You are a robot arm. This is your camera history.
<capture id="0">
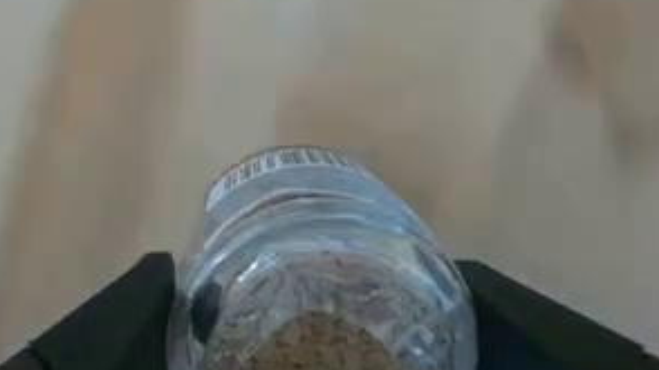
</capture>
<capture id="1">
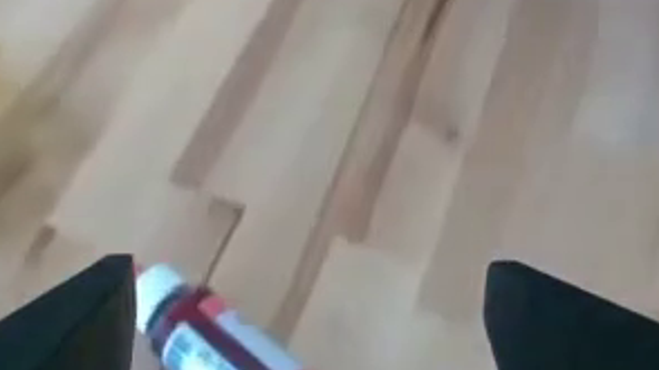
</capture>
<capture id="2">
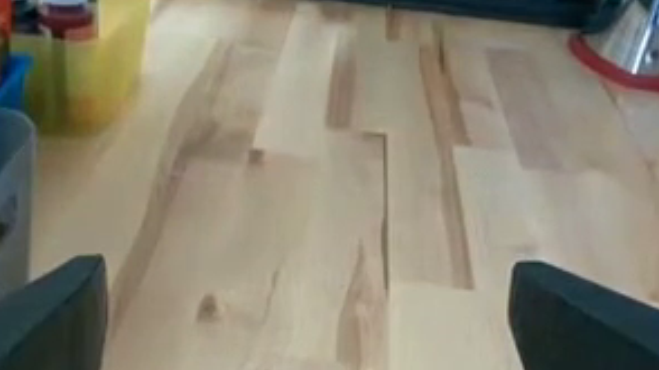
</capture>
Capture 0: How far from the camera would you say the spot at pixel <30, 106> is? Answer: About 13.9 cm from the camera.
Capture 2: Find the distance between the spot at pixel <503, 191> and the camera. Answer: I'd estimate 43.4 cm.
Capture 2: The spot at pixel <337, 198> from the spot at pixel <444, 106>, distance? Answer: They're about 15.4 cm apart.
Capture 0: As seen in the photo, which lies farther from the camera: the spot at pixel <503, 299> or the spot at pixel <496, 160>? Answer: The spot at pixel <496, 160> is deeper.
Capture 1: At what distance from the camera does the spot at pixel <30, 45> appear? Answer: Estimated at 40.0 cm.
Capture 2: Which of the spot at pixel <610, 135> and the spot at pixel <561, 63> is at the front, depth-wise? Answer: The nearer one is the spot at pixel <610, 135>.
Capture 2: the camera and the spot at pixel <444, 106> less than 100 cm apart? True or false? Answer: true
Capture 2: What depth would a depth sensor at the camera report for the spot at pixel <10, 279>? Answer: About 29.8 cm from the camera.
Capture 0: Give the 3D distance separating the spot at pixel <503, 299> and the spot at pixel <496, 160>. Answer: 6.6 cm
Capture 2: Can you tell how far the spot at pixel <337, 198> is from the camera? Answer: Roughly 40.3 cm from the viewpoint.
